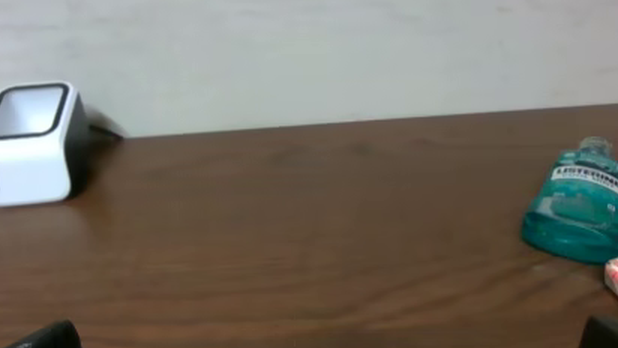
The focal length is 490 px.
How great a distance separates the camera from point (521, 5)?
21.97 inches

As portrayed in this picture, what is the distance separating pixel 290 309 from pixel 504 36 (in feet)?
1.405

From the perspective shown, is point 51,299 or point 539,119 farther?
point 539,119

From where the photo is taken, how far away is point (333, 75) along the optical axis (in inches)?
22.78

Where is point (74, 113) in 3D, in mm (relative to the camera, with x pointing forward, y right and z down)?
(492, -233, -60)

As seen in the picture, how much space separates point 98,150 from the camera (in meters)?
0.569

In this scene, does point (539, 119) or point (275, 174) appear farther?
point (539, 119)

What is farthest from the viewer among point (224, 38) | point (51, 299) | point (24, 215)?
point (224, 38)

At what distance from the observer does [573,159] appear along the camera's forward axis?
1.403ft

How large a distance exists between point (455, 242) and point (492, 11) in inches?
12.21

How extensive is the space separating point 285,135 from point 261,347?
1.042 ft

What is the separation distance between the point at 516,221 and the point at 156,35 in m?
0.418

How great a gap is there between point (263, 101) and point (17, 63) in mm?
275

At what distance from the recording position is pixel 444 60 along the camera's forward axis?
58.0cm

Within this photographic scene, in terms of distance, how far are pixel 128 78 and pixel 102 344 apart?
341 millimetres

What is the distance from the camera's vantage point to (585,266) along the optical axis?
1.167 ft

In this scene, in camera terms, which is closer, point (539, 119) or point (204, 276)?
point (204, 276)

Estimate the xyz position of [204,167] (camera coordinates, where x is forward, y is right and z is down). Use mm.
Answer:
(522, -110, -7)

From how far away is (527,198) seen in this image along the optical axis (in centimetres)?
44.0

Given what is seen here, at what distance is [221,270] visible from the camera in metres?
0.372

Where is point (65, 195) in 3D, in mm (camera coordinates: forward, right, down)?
(468, -232, 21)

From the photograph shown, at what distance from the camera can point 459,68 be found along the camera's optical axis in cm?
58.6

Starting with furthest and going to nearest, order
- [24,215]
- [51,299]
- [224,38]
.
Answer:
[224,38] > [24,215] > [51,299]
